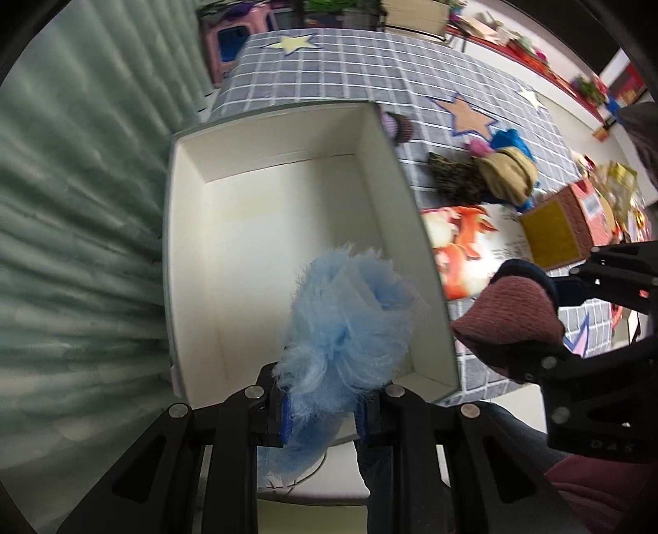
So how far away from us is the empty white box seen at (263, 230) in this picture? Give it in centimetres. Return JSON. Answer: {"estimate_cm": 27.5}
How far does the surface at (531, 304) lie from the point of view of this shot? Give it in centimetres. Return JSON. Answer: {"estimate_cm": 9.2}
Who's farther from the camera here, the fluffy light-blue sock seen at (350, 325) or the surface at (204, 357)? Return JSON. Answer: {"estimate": "surface at (204, 357)"}
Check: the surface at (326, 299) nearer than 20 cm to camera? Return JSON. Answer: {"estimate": true}
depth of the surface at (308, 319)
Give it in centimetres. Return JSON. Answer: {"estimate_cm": 8.3}
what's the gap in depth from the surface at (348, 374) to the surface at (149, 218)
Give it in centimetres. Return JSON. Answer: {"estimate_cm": 62.0}
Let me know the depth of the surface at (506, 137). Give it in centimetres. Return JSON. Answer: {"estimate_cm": 22.6}
